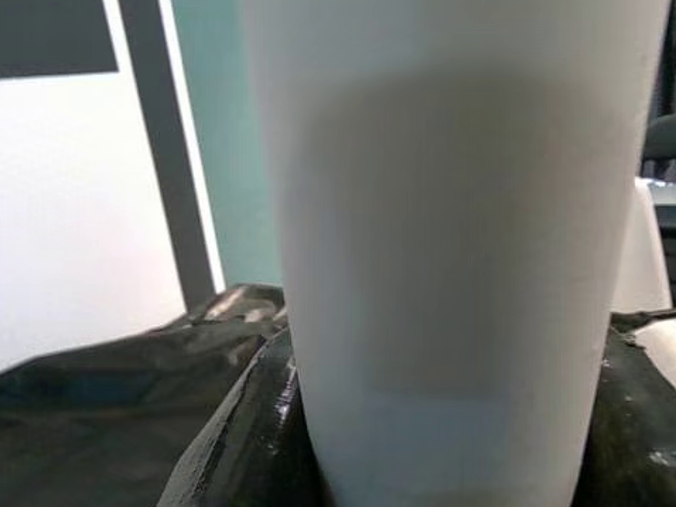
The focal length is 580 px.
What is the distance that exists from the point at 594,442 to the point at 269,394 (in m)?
0.04

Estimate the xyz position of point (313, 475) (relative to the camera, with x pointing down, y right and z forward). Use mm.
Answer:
(25, -3, 63)

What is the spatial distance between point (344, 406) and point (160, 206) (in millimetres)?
802

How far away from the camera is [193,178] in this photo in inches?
34.22

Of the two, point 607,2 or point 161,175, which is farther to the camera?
point 161,175

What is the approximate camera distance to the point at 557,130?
5.8 centimetres

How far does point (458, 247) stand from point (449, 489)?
2.5 cm

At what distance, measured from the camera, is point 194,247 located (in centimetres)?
87.7

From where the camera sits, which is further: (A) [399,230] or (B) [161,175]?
(B) [161,175]

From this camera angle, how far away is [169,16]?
0.80 meters

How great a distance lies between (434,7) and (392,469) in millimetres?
45

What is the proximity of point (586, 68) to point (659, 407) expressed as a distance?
0.04 metres

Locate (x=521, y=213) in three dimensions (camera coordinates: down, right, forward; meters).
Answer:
(-0.004, 0.020, 0.061)

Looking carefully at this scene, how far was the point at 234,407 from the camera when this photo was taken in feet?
0.21

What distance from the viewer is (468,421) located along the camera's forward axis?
54 mm

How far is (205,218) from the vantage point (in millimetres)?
896

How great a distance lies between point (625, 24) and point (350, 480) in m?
0.05

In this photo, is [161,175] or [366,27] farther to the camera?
[161,175]

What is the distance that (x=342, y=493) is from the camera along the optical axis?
6.2cm

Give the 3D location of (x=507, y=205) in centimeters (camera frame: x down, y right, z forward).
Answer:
(-0.5, 1.8, 6.0)

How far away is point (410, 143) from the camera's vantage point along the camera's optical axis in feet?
0.19
